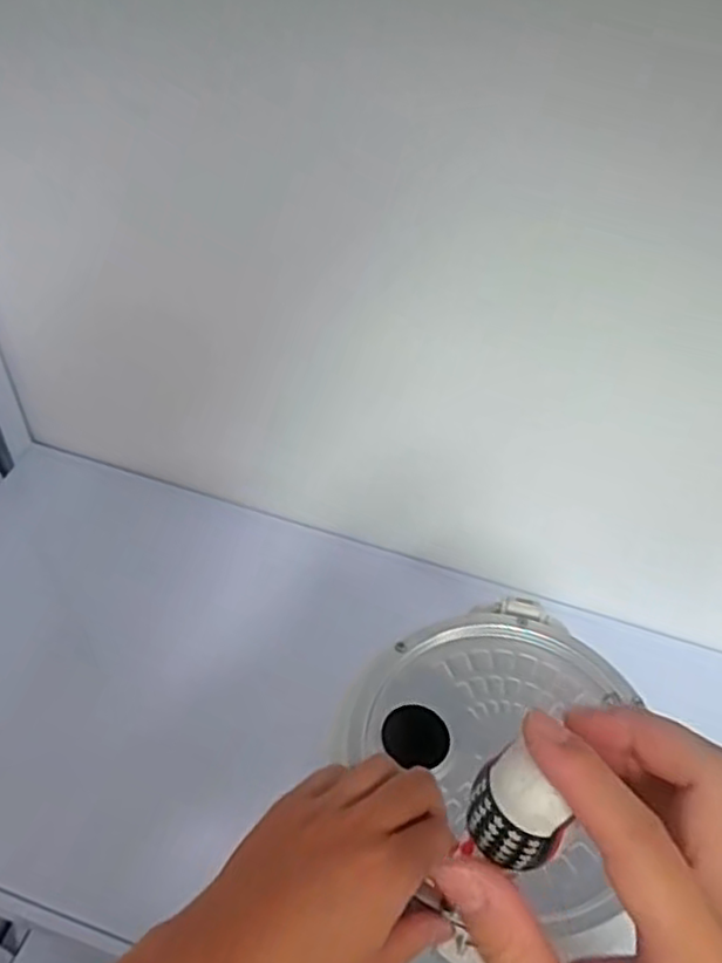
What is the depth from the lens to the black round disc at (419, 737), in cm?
46.0
